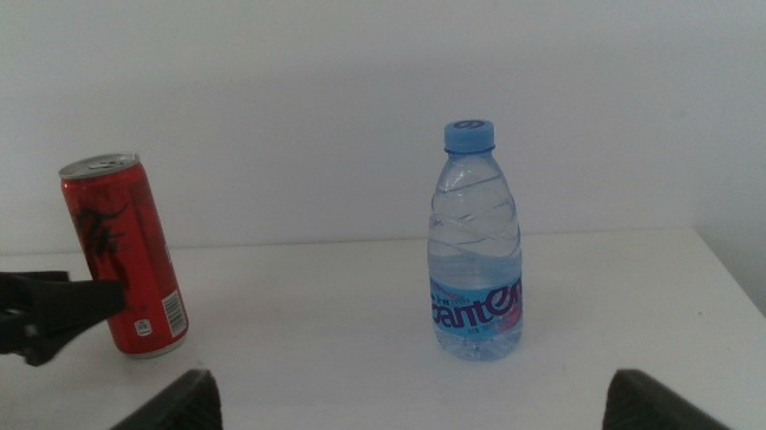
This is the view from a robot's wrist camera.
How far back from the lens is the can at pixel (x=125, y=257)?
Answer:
44 cm
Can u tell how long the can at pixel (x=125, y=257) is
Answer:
15 cm
